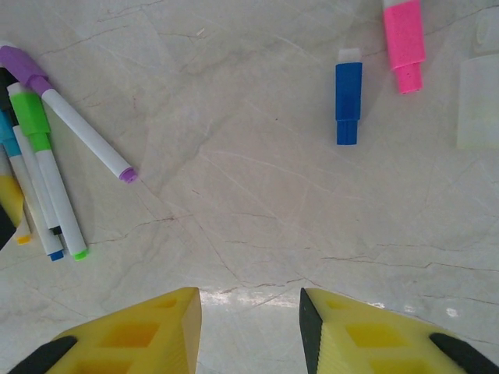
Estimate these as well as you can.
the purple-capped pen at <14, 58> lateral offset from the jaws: 0.137 m to the left.
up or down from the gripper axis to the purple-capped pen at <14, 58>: Up.
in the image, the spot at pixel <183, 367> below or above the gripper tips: Below.
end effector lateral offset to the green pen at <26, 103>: 0.134 m to the left.
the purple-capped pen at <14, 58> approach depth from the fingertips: 0.123 m.
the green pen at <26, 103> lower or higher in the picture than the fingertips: Higher.
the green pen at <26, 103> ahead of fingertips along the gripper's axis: 0.118 m.
